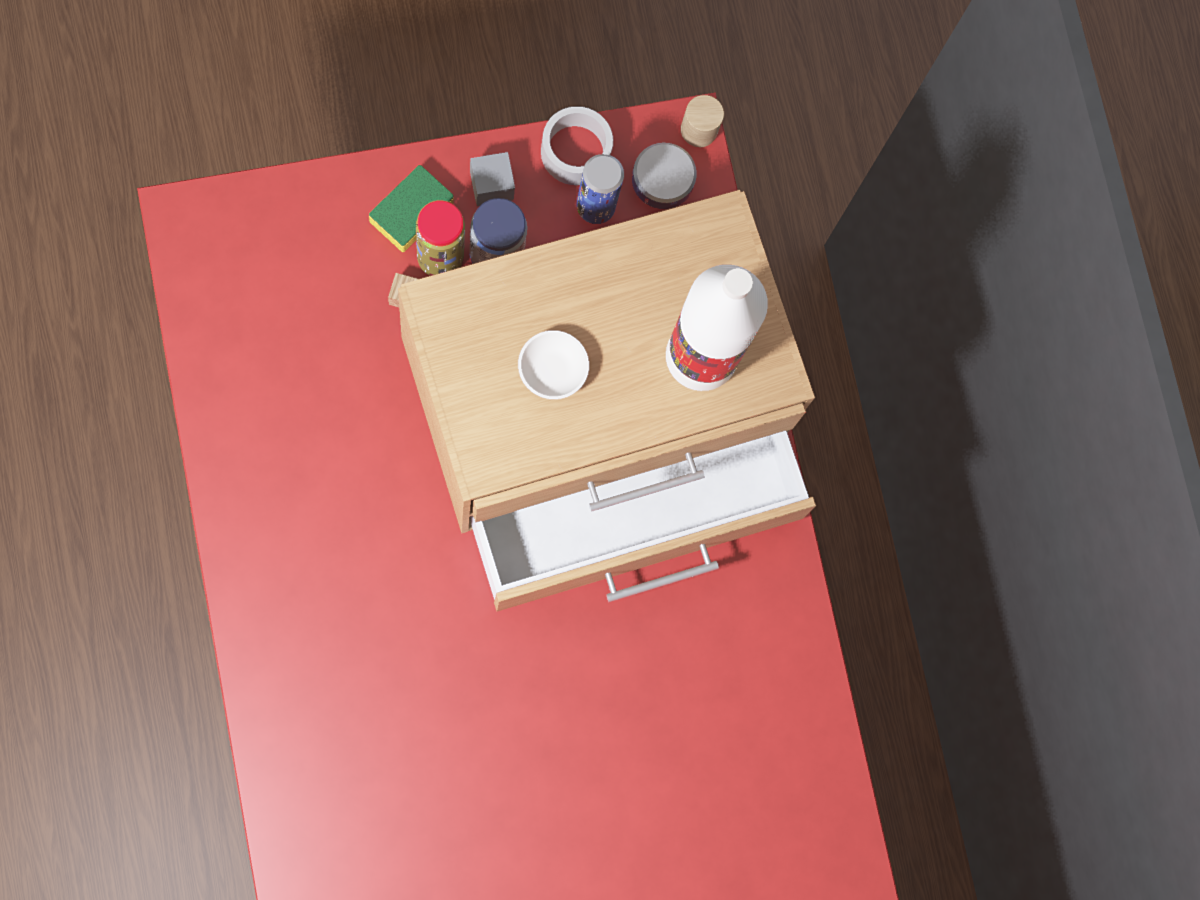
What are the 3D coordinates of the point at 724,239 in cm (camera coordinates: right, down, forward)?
(15.4, -26.0, 249.9)

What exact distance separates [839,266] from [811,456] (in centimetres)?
34.3

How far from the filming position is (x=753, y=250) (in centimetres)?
249.9

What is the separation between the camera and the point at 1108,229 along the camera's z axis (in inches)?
92.54

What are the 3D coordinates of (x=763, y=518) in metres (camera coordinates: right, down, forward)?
(0.206, 0.086, 2.553)

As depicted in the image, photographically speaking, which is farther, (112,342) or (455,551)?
(112,342)

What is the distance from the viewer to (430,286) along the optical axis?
2.46 metres

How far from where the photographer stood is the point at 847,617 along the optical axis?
11.681 ft

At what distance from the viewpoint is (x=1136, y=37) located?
12.579ft

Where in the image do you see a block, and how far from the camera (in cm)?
(492,178), 267.8 cm

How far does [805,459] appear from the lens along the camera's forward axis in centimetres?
361.4

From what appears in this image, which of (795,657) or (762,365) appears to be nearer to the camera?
(762,365)

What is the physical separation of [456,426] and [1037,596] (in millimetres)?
927

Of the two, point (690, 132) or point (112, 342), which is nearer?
point (690, 132)

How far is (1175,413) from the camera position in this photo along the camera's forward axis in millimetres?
2279

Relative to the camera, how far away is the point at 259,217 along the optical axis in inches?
106.11

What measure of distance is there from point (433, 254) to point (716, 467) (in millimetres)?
461

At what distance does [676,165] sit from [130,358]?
50.01 inches
